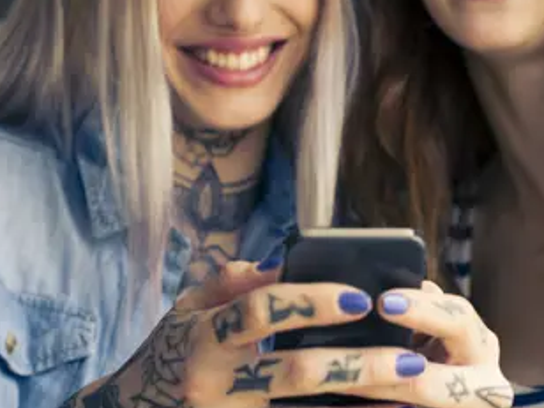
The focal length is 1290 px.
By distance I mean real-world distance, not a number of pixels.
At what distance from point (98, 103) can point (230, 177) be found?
15cm

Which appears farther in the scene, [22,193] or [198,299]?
[22,193]

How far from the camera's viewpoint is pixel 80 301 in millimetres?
1141

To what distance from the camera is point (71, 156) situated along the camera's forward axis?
1200 millimetres

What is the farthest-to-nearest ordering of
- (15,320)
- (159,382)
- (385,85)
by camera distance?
(385,85)
(15,320)
(159,382)

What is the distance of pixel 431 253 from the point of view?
4.04 feet

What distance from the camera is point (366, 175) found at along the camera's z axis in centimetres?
131

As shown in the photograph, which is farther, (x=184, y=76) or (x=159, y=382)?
(x=184, y=76)

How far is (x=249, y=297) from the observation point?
2.45 ft

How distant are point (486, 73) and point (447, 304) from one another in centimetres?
52

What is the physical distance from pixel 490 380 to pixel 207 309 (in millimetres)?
185

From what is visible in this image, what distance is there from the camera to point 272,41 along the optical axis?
1203 millimetres

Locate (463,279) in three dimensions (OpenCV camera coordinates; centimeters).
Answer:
(19, 7, 126)

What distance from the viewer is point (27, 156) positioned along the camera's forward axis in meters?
1.16

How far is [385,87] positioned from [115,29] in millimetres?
295

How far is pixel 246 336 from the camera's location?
29.4 inches

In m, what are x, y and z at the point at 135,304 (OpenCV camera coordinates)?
(-0.12, 0.09, 1.16)

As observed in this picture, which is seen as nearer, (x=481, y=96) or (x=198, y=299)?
(x=198, y=299)

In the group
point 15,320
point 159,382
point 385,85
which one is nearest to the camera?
point 159,382

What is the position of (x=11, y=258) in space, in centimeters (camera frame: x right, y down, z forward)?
(-22, 5, 112)

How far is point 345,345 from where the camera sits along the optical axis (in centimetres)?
77

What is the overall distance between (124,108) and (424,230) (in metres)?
0.32

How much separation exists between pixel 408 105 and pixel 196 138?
22 cm
